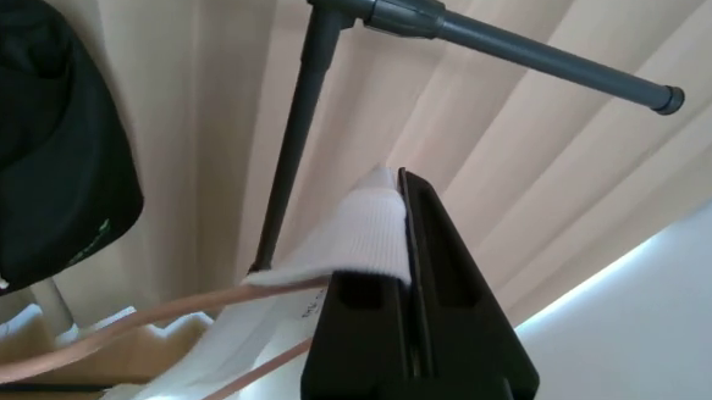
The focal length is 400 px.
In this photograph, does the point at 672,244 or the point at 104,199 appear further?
the point at 672,244

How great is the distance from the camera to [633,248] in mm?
1062

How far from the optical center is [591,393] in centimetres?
116.7

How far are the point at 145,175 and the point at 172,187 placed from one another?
0.191ft

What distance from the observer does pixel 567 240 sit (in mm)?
1026

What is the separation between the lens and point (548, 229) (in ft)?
3.228

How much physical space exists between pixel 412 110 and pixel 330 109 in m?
0.139

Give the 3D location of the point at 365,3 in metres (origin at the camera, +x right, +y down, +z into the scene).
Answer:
(0.006, -0.123, 0.247)

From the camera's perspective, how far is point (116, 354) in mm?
1152

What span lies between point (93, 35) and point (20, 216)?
0.259m

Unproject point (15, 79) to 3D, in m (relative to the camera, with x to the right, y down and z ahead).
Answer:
(-0.384, -0.136, 0.450)

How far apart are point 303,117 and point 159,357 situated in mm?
1149

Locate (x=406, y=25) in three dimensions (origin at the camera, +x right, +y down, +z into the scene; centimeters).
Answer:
(3.3, -11.4, 25.6)

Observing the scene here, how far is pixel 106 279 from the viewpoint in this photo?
3.401 ft

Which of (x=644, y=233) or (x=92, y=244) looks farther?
(x=644, y=233)

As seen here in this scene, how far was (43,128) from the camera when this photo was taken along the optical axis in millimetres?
490

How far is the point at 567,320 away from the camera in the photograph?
4.153 ft

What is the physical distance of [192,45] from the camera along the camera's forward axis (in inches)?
22.50

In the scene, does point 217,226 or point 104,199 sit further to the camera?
point 217,226

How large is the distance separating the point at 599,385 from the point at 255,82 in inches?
49.69

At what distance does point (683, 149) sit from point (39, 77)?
3.573 ft
